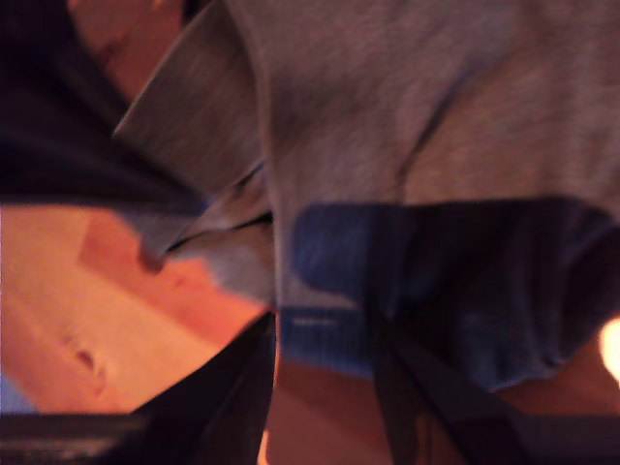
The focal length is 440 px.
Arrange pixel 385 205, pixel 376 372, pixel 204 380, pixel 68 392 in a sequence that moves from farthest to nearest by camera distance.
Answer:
1. pixel 68 392
2. pixel 385 205
3. pixel 376 372
4. pixel 204 380

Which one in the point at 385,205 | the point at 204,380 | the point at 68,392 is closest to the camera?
the point at 204,380

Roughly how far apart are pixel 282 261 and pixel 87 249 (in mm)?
151

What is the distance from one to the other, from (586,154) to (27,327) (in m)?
0.300

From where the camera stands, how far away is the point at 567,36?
0.423 ft

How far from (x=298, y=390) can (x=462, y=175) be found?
9.8cm

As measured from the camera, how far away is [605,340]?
121 mm

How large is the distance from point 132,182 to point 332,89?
2.82 inches

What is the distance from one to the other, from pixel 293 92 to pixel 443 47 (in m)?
0.050

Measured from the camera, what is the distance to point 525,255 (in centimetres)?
12.7

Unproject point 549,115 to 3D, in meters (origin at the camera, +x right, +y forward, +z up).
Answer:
(0.068, 0.129, 0.034)

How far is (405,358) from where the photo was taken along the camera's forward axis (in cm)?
9.9

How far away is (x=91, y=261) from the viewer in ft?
0.804

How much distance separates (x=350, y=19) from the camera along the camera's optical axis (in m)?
0.148

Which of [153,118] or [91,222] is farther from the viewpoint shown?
[91,222]

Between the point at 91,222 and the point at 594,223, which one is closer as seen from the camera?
the point at 594,223

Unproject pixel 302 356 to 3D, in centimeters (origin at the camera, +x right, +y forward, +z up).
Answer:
(-0.5, 15.4, -4.3)

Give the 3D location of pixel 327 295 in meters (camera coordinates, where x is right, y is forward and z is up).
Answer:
(0.004, 0.148, -0.021)

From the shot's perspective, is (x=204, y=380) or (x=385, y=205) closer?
(x=204, y=380)

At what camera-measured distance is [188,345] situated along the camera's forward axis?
20.0 cm

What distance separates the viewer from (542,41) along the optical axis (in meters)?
0.132

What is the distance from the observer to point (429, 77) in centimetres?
14.3

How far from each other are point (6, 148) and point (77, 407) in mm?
164
